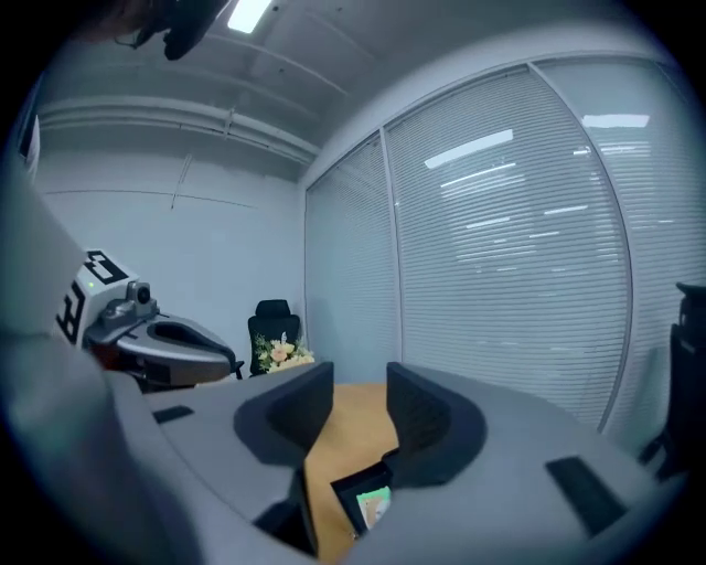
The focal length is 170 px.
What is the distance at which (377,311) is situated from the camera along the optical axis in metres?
1.001

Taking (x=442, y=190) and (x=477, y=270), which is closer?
(x=477, y=270)

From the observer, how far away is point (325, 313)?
1.383m

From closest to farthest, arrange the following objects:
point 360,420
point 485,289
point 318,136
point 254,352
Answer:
point 360,420 < point 485,289 < point 254,352 < point 318,136

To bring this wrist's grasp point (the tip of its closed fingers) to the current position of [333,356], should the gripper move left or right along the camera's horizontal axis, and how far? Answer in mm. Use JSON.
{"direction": "left", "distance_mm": 178}

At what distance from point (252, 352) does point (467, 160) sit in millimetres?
2115

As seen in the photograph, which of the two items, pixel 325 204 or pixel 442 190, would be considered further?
pixel 325 204

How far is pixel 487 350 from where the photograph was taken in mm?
571

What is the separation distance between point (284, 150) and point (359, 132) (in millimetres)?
831

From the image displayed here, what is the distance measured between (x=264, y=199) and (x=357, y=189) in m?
1.160

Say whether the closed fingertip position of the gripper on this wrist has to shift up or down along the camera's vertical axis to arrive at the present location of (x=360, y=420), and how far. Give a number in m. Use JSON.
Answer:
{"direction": "down", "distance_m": 0.441}

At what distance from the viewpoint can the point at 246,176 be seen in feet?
4.807

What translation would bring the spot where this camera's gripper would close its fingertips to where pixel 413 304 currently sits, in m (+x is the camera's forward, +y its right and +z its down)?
(0.739, 0.307, 0.072)

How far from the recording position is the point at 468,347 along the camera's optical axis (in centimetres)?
63.3

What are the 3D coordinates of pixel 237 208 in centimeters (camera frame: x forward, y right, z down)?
(142.1, -121.3, -74.1)

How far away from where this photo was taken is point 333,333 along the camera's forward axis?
1305mm

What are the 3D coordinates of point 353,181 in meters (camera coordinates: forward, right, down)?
(1.175, -0.019, -0.762)

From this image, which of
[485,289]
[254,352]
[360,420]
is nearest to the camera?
[360,420]

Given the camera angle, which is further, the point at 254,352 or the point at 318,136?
the point at 318,136

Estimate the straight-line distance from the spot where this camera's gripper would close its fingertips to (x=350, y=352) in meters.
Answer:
1.164

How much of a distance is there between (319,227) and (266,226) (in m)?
0.652

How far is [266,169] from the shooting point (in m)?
1.618

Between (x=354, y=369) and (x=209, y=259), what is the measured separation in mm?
1587

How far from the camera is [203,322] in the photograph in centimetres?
116.7

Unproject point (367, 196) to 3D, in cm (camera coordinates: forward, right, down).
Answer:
(107.5, 8.2, -57.3)

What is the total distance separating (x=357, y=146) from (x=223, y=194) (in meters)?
1.386

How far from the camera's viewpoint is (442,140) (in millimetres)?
686
